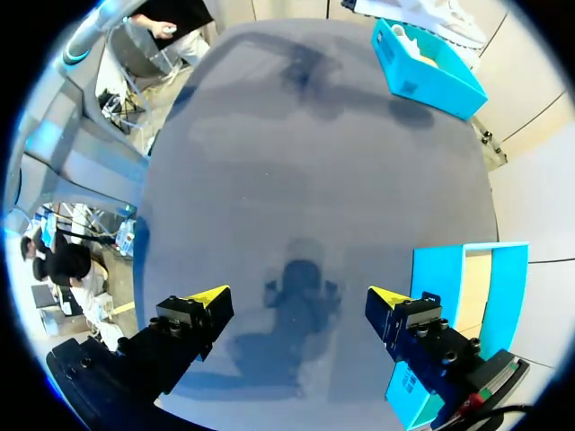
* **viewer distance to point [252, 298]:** 31.9 cm.
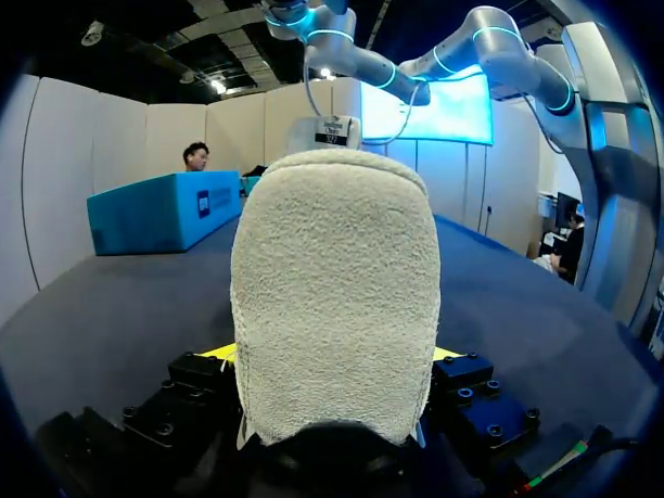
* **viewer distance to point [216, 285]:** 24.3 cm.
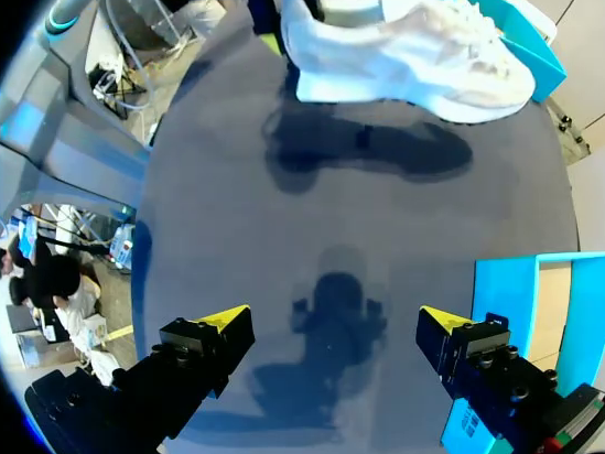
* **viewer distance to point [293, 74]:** 39.5 cm.
